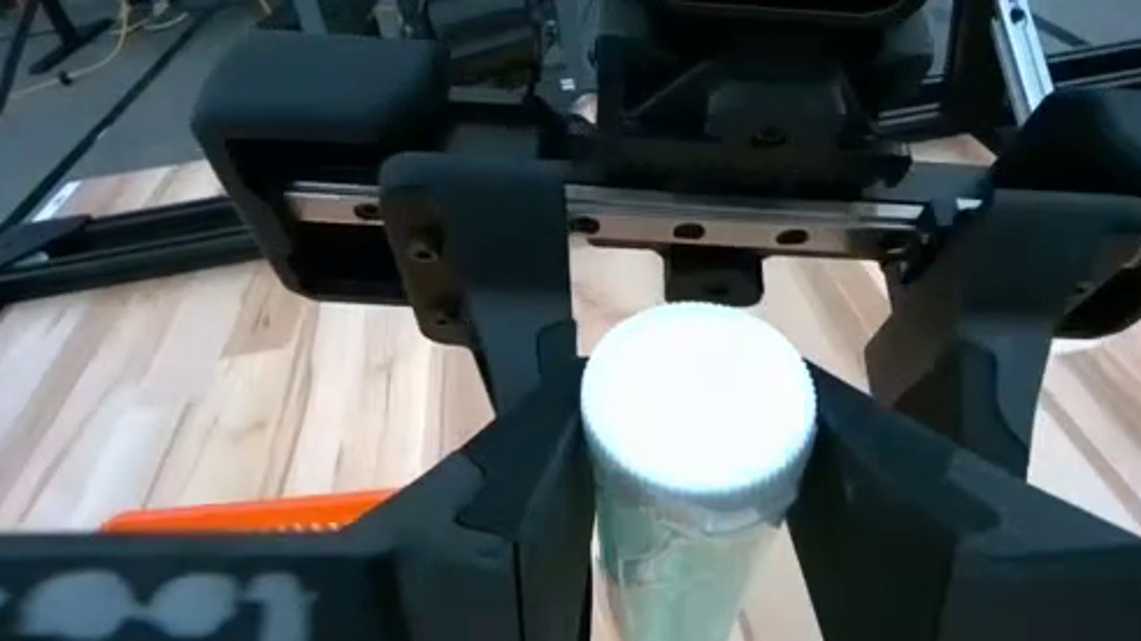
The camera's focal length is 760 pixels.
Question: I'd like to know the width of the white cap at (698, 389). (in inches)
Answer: 1.1

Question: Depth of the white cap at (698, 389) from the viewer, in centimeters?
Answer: 8.6

